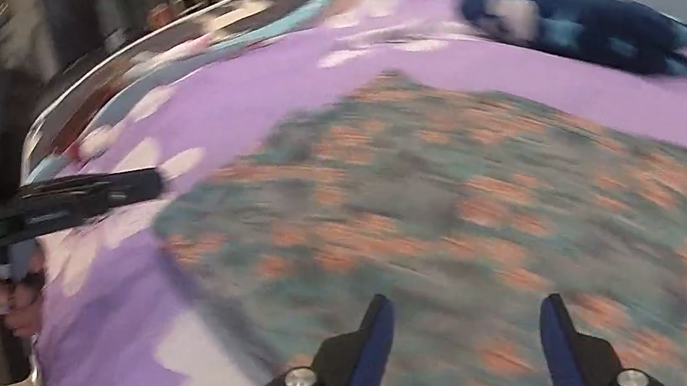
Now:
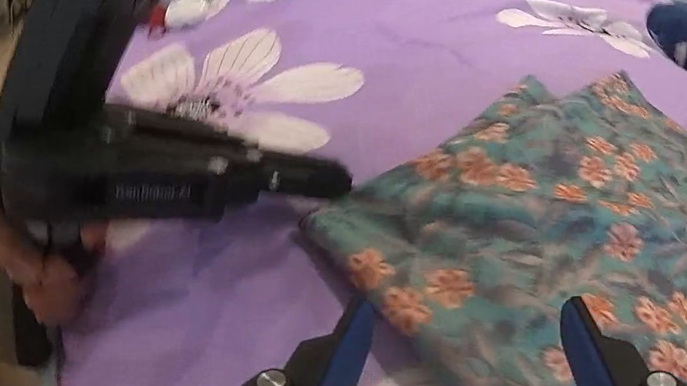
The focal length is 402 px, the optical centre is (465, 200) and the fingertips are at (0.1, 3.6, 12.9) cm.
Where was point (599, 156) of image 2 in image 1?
[331, 140]
